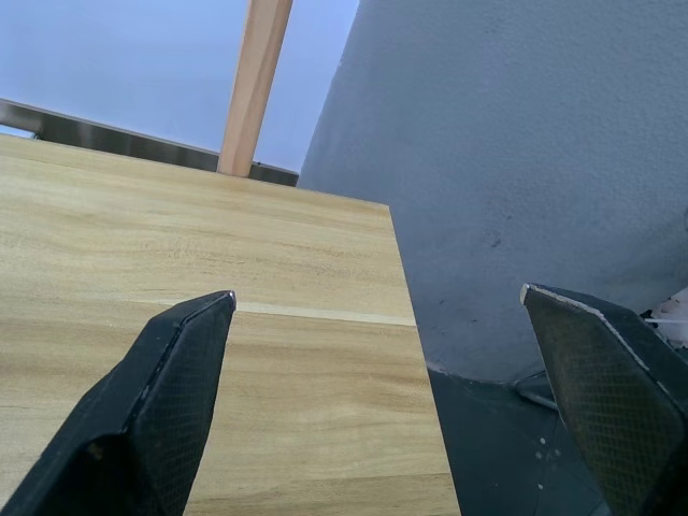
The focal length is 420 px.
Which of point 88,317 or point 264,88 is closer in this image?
point 88,317

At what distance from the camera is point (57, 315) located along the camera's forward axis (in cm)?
19.6

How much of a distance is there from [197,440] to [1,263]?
0.636 feet

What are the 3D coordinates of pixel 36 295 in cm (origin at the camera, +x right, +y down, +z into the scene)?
(-14.8, 1.8, 20.0)

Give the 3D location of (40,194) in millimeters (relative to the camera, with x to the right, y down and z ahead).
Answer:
(-180, -37, 246)

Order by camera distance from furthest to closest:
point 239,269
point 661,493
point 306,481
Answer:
point 239,269 > point 306,481 > point 661,493

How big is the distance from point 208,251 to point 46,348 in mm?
100

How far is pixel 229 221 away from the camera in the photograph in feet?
0.929

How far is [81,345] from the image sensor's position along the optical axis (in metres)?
0.189

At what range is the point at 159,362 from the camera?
0.068m

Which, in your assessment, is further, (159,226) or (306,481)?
(159,226)

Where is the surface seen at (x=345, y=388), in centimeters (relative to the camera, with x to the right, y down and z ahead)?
(0.0, 6.5, 20.8)

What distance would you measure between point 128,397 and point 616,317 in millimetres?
84

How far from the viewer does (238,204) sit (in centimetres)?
29.9

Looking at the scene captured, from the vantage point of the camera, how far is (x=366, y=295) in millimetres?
266

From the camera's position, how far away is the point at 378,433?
195 mm

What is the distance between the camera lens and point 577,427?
8.4 cm

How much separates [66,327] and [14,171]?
12.4cm

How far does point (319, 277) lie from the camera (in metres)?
0.266

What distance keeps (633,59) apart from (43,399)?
0.674 metres

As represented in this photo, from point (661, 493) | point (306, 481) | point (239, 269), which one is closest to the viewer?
point (661, 493)

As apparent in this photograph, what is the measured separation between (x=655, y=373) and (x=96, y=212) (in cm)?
27.6

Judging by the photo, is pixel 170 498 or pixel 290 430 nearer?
pixel 170 498
